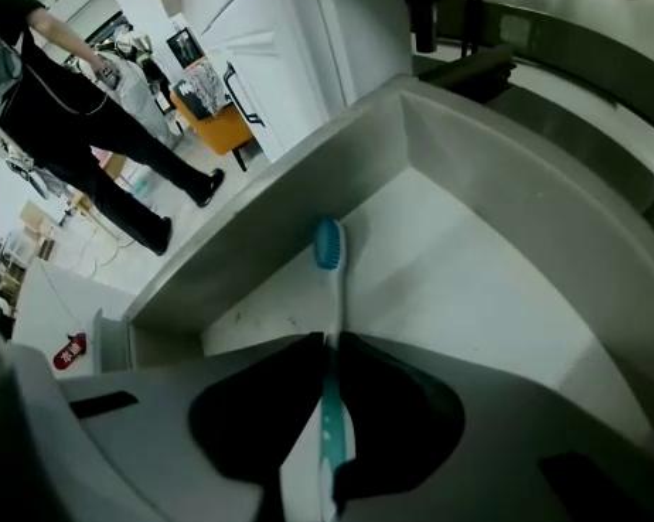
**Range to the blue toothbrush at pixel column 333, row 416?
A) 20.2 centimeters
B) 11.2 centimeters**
B)

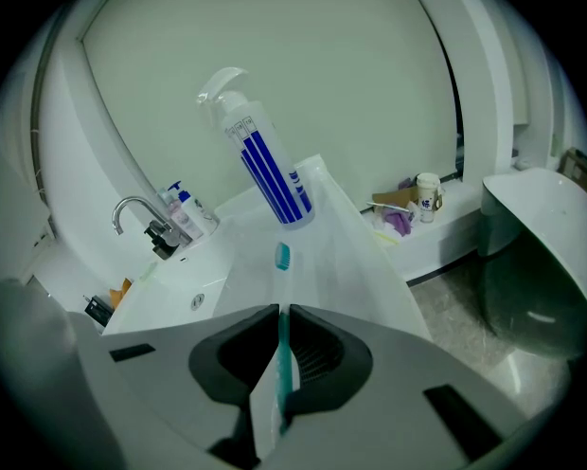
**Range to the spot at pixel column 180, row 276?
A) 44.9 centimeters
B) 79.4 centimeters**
A)

